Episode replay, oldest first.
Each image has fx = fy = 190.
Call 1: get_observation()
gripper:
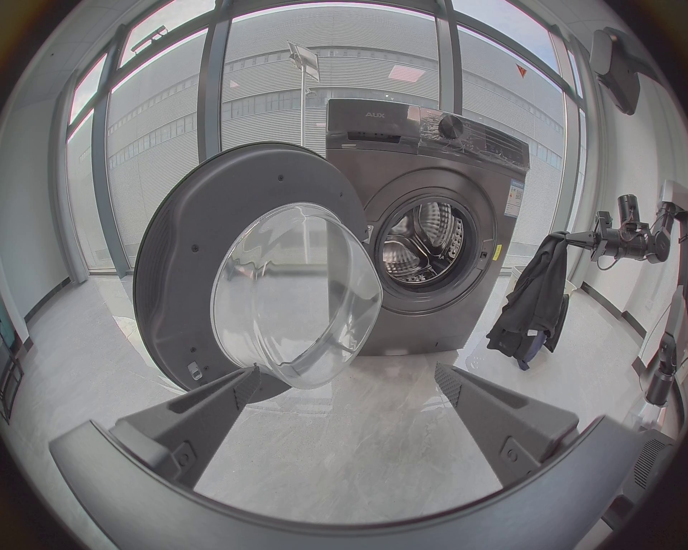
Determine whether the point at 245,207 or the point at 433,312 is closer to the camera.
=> point at 245,207
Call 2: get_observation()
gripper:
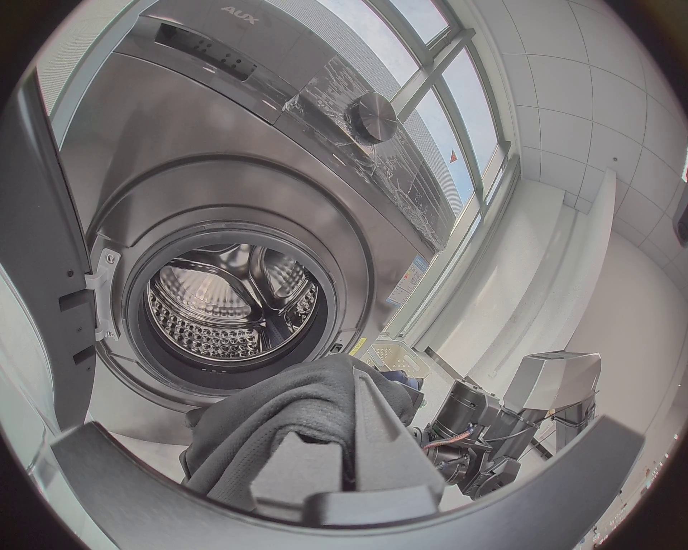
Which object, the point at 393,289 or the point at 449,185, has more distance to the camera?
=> point at 449,185
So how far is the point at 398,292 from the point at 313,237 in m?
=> 0.224
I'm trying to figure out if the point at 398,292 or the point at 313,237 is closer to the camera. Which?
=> point at 313,237
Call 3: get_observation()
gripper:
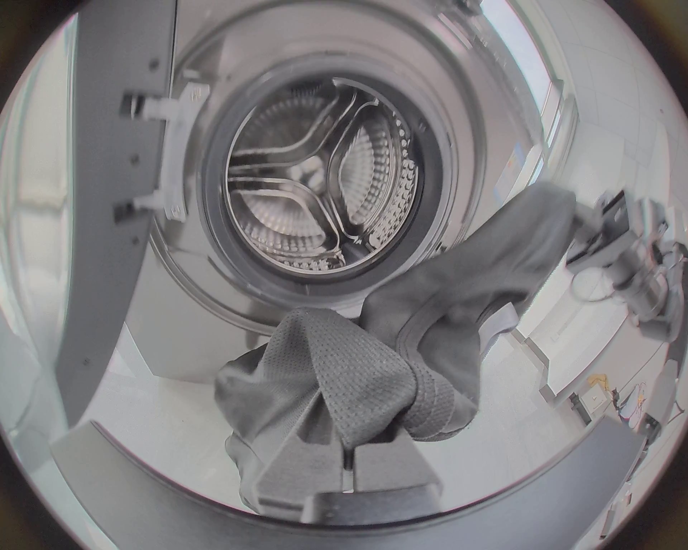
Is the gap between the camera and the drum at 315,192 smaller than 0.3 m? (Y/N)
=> N
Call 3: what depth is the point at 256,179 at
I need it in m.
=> 0.400
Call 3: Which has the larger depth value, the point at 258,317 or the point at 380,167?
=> point at 380,167
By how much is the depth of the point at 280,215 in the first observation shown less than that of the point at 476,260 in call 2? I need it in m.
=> 1.675
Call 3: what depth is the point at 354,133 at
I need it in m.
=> 0.404
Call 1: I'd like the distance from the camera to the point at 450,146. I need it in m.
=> 0.357
